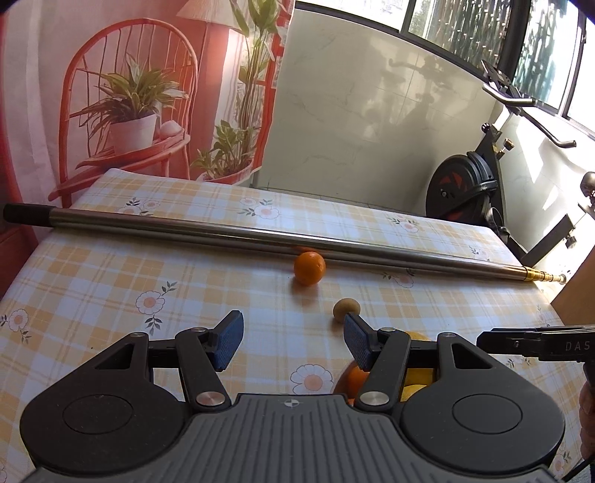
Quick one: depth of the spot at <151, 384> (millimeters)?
approximately 62 mm
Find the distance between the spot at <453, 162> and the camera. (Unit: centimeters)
approximately 120.6 cm
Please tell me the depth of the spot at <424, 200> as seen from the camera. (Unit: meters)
approximately 1.595 m
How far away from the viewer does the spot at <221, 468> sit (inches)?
approximately 1.5 in
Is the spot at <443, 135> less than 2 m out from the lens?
yes
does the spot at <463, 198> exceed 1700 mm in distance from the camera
no
